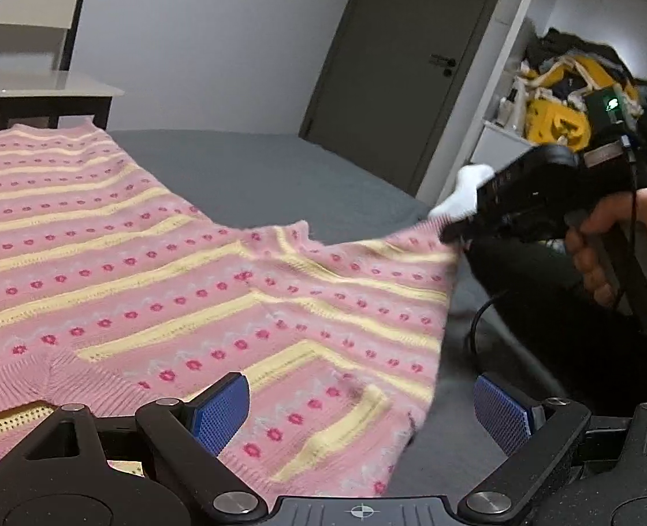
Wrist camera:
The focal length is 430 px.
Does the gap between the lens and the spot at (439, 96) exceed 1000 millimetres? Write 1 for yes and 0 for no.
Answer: 1
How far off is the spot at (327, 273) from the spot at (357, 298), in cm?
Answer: ~3.9 centimetres
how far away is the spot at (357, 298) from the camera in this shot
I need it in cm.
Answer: ~32.0 centimetres
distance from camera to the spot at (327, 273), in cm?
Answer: ~34.7 centimetres
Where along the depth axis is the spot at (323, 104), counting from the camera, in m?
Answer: ~2.674 metres
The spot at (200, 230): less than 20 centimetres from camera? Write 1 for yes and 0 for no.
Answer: 0
